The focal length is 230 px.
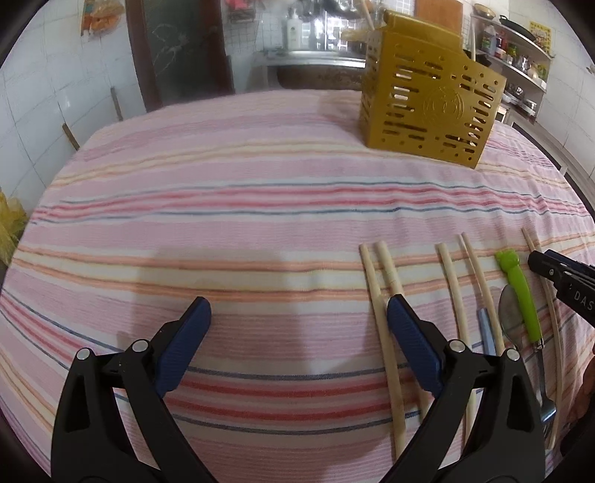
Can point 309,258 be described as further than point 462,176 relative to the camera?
No

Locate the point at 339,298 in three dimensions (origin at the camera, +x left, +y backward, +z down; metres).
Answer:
(-0.023, -0.120, 0.033)

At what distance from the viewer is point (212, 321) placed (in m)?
0.11

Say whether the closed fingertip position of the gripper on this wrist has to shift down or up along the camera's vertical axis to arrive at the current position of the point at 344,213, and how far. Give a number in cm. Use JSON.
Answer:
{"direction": "up", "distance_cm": 5.1}

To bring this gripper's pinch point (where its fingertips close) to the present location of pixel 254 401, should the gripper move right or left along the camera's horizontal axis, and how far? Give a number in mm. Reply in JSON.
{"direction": "left", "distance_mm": 20}

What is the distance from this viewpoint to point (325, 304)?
0.12 metres

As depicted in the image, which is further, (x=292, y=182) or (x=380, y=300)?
(x=292, y=182)

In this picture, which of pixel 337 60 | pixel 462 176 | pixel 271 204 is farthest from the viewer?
pixel 337 60

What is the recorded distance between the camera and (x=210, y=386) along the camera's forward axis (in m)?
0.09

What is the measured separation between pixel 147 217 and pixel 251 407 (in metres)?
0.16

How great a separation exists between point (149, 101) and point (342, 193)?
170.2cm

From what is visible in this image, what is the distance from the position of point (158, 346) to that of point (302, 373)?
6.6cm

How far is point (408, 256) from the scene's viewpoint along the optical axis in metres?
0.14

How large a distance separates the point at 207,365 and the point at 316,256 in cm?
8.8

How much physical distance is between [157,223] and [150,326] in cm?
8.1

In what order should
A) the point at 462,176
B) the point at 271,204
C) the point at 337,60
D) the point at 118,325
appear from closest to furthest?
the point at 118,325 < the point at 271,204 < the point at 462,176 < the point at 337,60

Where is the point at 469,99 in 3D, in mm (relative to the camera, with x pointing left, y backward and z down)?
(-177, -154, -141)

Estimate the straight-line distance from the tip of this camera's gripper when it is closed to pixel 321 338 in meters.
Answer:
0.03

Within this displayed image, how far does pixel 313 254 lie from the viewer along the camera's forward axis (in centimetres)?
13.8

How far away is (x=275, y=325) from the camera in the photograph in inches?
4.37

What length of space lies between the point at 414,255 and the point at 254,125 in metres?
0.22

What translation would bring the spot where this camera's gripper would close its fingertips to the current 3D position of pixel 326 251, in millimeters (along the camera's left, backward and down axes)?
(-18, -9, -26)

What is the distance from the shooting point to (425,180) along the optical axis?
184mm

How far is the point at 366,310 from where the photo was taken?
115mm

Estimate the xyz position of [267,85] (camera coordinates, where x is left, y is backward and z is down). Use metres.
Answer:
(0.125, -0.795, -0.626)

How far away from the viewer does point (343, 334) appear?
0.352 ft

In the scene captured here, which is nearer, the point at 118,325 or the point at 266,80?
the point at 118,325
